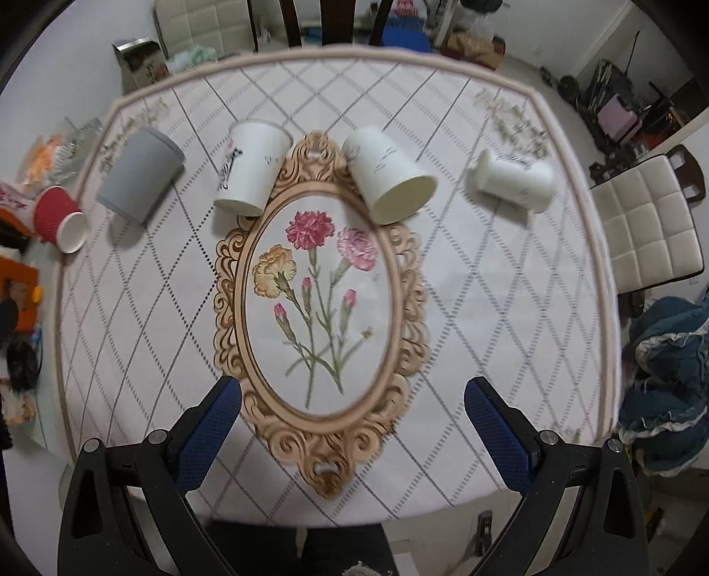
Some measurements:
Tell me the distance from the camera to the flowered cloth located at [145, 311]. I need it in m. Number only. 0.244
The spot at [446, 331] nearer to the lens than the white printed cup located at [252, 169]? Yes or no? no
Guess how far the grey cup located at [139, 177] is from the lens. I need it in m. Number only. 0.208
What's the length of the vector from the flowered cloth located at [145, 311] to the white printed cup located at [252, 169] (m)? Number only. 0.196
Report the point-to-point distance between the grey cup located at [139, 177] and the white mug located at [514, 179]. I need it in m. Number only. 0.417
